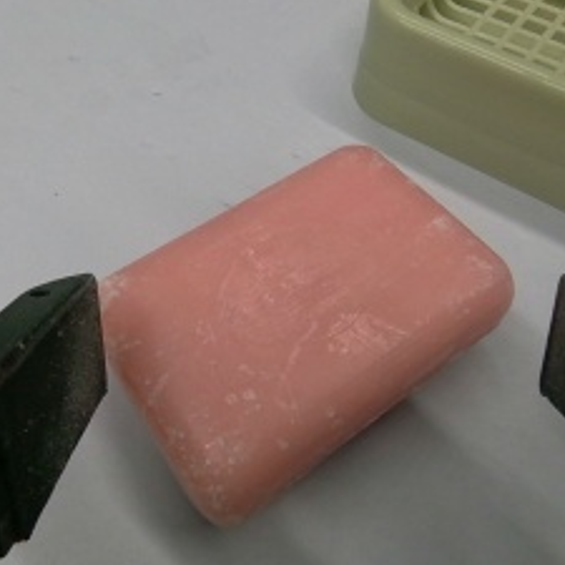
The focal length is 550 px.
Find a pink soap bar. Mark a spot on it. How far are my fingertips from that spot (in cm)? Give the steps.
Where the fingertips would meet: at (321, 315), depth ≈ 11.2 cm
Pink soap bar: at (285, 320), depth ≈ 10.3 cm
Forward = object depth - fingertip depth = 10.3 - 11.2 = -0.9 cm
Right of the fingertips ≈ -0.7 cm
Down from the fingertips ≈ 0.0 cm
Distance = √(forward² + right² + down²) = √((-0.9)² + (-0.7)² + 0.0²) = 1.1 cm
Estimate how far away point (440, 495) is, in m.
0.114
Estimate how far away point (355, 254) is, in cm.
11.0
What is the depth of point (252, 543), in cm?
11.0
